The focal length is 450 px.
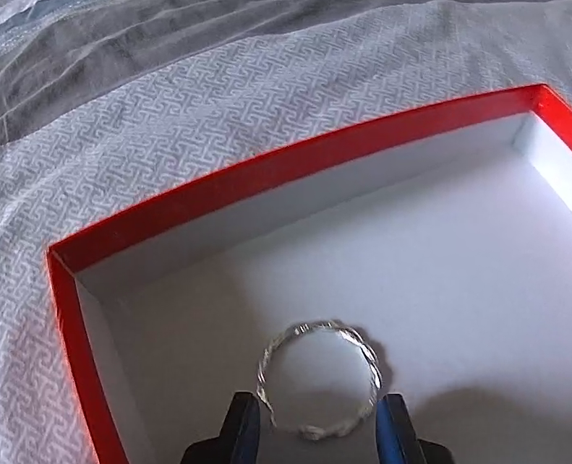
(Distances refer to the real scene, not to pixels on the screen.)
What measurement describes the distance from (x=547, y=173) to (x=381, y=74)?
100mm

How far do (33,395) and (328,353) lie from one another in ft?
0.344

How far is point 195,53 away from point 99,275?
16.6cm

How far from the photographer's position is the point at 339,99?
21.4 centimetres

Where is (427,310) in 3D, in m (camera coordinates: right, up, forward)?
(0.049, -0.027, 0.148)

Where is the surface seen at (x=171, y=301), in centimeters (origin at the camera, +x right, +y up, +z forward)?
(-3.9, -2.3, 14.7)

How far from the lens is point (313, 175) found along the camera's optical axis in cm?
15.2

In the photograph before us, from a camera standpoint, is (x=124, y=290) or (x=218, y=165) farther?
(x=218, y=165)

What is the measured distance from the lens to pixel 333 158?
15.1 centimetres

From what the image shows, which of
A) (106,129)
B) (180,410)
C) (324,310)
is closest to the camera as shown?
(180,410)

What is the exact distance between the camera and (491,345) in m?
0.141

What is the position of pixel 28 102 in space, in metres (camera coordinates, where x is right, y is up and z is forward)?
(-0.160, 0.086, 0.238)

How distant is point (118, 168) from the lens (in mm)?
192

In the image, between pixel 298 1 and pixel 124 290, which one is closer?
pixel 124 290

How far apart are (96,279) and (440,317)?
117 millimetres

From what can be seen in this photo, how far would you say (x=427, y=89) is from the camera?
217 mm

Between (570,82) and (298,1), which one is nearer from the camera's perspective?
(570,82)

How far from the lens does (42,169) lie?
0.652 ft

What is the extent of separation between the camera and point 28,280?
16.0 centimetres

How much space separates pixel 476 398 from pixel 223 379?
0.274 ft

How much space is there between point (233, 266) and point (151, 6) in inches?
10.19

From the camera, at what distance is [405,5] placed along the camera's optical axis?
0.924ft

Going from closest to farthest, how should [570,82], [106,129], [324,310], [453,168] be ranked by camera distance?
[324,310] → [453,168] → [106,129] → [570,82]
